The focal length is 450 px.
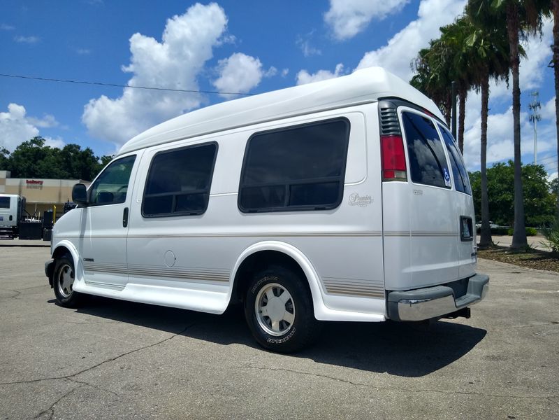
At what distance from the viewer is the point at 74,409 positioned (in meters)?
3.21

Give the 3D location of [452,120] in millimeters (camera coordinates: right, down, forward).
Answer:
(9774, -5074, 25688)

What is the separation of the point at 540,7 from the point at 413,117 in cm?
1646

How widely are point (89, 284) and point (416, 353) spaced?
455 cm

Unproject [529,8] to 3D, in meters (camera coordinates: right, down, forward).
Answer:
(9.24, -7.43, 16.81)

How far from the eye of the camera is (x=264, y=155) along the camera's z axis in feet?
15.6

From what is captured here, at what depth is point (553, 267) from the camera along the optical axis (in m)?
13.0

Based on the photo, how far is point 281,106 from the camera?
4.74 meters

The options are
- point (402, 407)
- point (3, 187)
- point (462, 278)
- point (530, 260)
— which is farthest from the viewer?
point (3, 187)

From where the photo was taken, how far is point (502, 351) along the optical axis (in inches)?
181

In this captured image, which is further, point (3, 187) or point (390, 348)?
point (3, 187)

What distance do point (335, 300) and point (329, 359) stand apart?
647 millimetres

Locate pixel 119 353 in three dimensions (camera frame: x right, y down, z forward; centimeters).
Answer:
(-158, 142, 451)

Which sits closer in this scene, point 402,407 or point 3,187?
point 402,407

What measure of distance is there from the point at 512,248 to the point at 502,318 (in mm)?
13586

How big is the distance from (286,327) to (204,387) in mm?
1098

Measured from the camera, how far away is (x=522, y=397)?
11.2ft

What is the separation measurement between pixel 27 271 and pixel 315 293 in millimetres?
9834

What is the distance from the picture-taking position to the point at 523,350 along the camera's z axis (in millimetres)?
4660

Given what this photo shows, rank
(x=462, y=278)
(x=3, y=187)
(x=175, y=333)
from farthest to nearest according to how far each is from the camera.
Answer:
(x=3, y=187) → (x=175, y=333) → (x=462, y=278)

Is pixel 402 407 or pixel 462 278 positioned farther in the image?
pixel 462 278

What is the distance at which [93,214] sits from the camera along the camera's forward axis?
6.58 m

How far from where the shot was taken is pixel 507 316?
6.27 m
